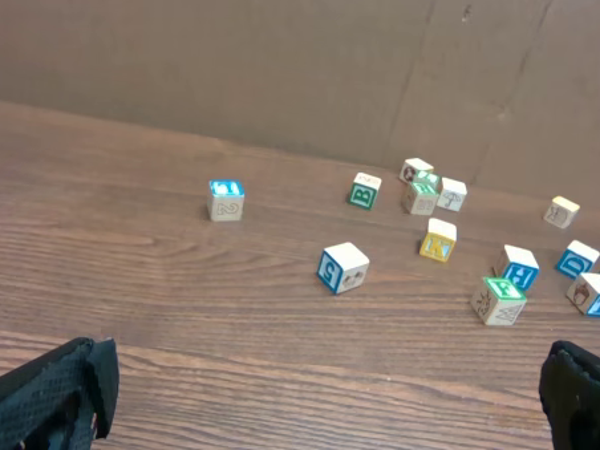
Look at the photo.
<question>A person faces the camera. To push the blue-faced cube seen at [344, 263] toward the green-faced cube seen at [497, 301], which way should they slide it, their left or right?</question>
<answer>left</answer>
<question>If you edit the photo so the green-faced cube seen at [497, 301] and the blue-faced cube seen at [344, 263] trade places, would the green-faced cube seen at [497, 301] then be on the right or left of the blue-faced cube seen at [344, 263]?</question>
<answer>left</answer>
